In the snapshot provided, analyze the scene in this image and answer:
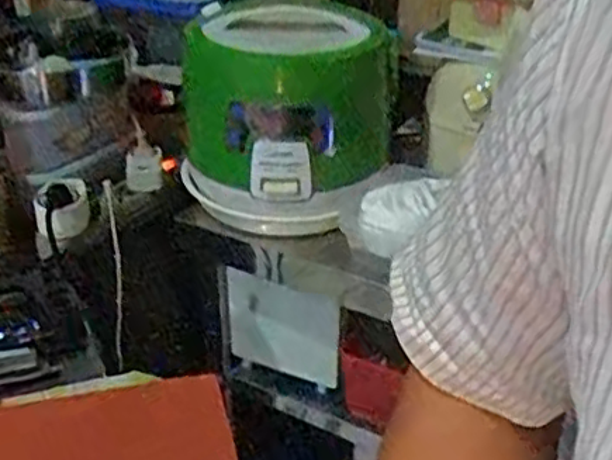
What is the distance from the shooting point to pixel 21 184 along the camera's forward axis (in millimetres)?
984

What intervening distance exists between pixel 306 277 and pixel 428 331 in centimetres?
71.5

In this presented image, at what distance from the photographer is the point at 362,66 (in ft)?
3.378

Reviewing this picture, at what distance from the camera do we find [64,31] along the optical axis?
1.116 m

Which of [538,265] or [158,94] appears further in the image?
[158,94]

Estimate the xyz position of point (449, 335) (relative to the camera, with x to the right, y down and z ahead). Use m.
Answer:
(0.073, 0.053, 0.405)

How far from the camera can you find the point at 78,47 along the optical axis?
3.600ft

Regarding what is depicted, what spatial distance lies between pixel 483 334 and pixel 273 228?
67.8cm

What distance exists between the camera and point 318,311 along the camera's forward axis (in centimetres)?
117.2

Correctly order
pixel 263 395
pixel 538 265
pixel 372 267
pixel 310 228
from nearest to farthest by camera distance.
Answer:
pixel 538 265 → pixel 372 267 → pixel 310 228 → pixel 263 395

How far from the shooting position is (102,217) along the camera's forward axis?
1.051 metres

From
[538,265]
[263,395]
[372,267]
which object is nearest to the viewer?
[538,265]

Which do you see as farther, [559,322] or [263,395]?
[263,395]

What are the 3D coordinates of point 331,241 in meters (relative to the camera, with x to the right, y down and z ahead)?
(0.034, 0.015, 1.087)

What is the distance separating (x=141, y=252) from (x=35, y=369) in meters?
0.218

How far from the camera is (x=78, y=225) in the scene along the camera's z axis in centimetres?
101.5

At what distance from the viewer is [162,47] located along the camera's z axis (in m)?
1.252

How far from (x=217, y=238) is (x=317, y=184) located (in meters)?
0.155

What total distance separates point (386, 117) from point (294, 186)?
183 millimetres

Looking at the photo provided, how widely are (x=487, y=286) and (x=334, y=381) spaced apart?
2.917 ft

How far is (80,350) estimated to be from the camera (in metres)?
0.881

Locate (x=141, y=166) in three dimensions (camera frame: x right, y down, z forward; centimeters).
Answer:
(-22.9, -8.8, 112.4)

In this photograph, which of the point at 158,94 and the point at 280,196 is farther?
the point at 158,94
